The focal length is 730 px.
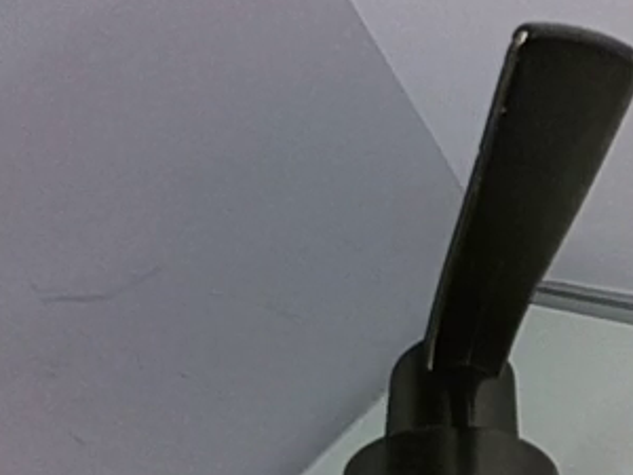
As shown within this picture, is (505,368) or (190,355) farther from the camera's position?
(190,355)

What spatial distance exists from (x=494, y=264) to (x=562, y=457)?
0.509 metres

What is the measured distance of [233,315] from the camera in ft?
2.318

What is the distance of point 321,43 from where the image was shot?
2.395 ft

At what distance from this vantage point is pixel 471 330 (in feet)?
0.292

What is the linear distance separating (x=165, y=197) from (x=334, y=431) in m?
0.299

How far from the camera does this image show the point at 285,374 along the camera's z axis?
0.729 m

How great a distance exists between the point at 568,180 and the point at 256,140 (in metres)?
0.648

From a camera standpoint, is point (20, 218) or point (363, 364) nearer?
point (20, 218)

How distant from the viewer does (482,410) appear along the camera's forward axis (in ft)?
0.290

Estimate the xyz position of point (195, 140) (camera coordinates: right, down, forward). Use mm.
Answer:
(-116, -93, 687)

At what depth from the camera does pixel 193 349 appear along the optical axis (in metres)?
0.693

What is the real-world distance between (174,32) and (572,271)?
0.472 metres

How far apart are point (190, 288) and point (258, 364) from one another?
103 millimetres

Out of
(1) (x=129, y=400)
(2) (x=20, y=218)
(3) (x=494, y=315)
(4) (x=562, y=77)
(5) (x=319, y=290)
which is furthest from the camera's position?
(5) (x=319, y=290)

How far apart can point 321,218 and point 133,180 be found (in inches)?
7.61

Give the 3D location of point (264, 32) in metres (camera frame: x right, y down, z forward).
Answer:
(-0.055, -0.203, 0.708)

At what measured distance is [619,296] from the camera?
2.218ft

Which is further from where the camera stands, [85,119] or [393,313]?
[393,313]

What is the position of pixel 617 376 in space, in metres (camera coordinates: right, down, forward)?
(0.253, 0.116, 0.568)

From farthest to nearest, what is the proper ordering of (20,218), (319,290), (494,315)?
1. (319,290)
2. (20,218)
3. (494,315)

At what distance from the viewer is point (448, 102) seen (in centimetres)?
71.9

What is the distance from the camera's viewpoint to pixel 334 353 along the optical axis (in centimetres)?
74.9
